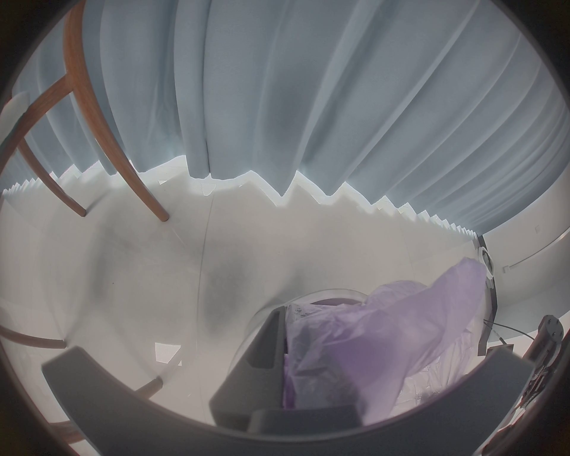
Identify whichever of the spot at 331,253 and the spot at 405,229 lies farther from the camera.
Answer:
the spot at 405,229
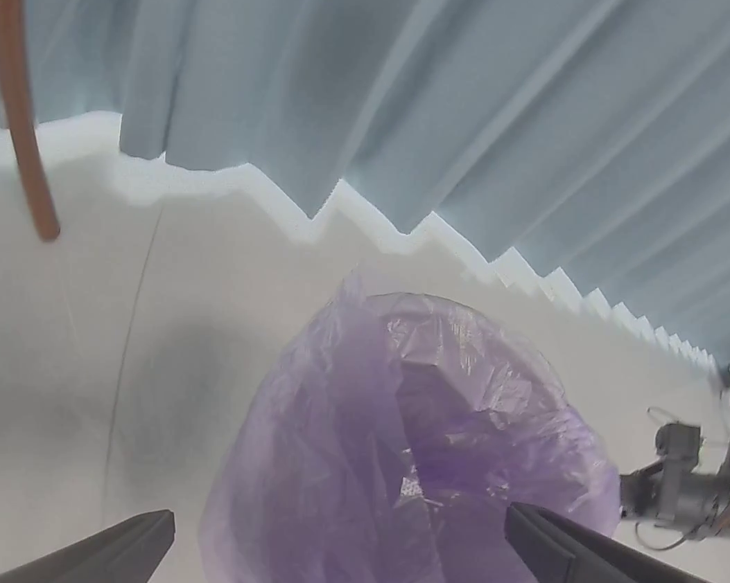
Identify whichever of the spot at 406,331 and the spot at 240,351 lies farther from the camera.
Answer:
the spot at 240,351
